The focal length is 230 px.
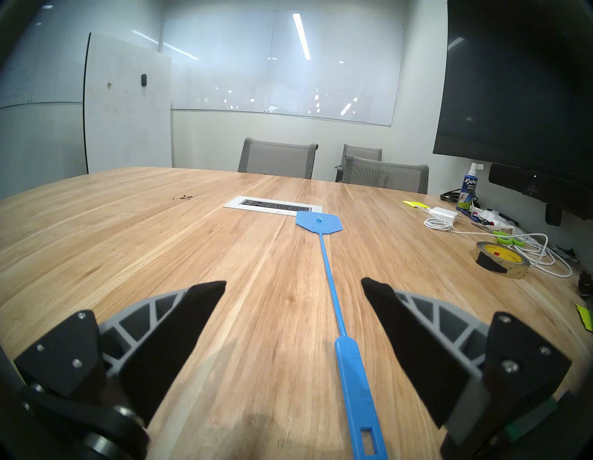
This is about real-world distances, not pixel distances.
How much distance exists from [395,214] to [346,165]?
21.69 inches

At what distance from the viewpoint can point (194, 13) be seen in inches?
92.99

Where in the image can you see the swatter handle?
(356, 385)

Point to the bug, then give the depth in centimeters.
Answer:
(182, 197), 59.4 centimeters

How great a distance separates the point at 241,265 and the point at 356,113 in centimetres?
271.7

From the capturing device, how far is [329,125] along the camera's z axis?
2.61 metres

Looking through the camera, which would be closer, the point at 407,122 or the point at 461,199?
the point at 461,199

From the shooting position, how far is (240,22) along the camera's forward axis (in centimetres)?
235.8

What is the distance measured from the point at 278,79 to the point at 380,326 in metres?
2.95

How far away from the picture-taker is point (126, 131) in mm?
2048

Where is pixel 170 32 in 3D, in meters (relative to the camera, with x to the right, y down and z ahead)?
(-1.638, -2.570, 2.469)

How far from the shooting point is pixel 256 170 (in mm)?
1344

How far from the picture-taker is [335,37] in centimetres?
229.0

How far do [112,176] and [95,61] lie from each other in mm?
1678

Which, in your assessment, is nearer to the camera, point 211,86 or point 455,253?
point 455,253

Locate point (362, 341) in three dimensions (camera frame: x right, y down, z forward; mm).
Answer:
(66, 110, 205)

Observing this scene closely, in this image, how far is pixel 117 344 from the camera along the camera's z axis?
0.199 feet

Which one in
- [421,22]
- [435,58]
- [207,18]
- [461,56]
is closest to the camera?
[461,56]

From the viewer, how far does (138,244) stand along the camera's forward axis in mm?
335
